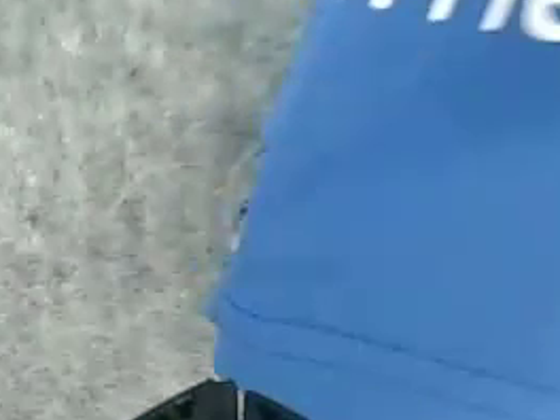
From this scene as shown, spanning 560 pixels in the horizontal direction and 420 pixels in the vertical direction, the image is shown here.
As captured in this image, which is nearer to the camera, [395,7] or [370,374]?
[395,7]

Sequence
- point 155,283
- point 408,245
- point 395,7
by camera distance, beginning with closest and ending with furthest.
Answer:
point 395,7, point 408,245, point 155,283

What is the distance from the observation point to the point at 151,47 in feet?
0.561

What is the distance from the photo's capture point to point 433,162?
14.9 cm

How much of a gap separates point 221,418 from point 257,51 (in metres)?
0.070

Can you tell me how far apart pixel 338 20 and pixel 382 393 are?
0.070 metres

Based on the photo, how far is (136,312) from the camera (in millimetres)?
200

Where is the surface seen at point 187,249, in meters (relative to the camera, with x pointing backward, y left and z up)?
(-0.191, 0.018, -0.008)

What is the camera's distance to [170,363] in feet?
0.675

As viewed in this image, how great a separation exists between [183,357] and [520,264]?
8.0 centimetres

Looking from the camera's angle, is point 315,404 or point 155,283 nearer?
point 315,404

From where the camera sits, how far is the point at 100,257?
194 mm

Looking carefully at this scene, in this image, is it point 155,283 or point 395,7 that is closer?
point 395,7

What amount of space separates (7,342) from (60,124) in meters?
0.055

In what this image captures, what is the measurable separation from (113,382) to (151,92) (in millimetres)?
70

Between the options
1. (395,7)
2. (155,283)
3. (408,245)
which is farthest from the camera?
(155,283)

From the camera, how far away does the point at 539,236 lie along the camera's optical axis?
154 mm

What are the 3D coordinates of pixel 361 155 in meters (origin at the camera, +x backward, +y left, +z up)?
(-0.150, -0.013, 0.008)

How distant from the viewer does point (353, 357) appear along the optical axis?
0.169 metres

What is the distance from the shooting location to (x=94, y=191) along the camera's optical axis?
187 millimetres

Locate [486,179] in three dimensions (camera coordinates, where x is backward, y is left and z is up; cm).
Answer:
(-15.0, -3.3, 0.5)

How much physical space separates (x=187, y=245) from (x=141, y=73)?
0.036 m

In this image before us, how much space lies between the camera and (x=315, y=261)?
161mm
